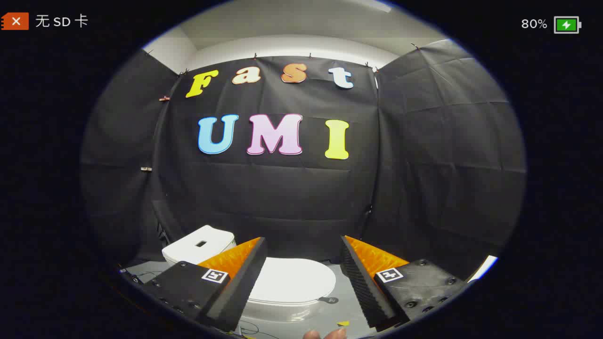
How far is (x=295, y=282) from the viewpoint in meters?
0.498

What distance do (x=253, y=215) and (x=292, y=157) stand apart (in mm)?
555

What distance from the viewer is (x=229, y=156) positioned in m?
0.968

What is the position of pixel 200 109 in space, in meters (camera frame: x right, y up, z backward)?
(-0.852, 0.576, -0.906)

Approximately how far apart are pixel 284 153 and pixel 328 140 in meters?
0.322

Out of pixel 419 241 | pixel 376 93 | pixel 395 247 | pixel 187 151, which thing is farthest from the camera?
pixel 376 93

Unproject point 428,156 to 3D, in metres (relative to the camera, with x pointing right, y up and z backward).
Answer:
(0.717, 0.105, -0.664)

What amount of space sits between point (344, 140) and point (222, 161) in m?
0.892

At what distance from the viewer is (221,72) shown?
902 mm

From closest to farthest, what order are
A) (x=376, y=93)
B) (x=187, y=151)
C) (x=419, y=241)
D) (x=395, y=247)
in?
(x=419, y=241) < (x=395, y=247) < (x=187, y=151) < (x=376, y=93)

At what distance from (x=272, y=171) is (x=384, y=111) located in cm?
100.6

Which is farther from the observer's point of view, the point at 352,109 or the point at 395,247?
the point at 352,109

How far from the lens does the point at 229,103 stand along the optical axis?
0.946m

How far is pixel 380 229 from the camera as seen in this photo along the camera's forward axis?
98.4 centimetres

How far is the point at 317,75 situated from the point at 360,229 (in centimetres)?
150.2

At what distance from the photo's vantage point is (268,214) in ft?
3.333

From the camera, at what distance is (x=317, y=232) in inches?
41.90

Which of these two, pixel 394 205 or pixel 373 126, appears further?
pixel 373 126

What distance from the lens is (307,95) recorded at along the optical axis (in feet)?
3.338

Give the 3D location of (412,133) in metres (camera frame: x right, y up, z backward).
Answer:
(0.687, 0.278, -0.764)

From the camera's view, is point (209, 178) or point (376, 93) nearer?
point (209, 178)

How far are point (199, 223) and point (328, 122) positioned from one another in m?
1.381

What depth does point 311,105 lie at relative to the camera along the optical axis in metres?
1.020
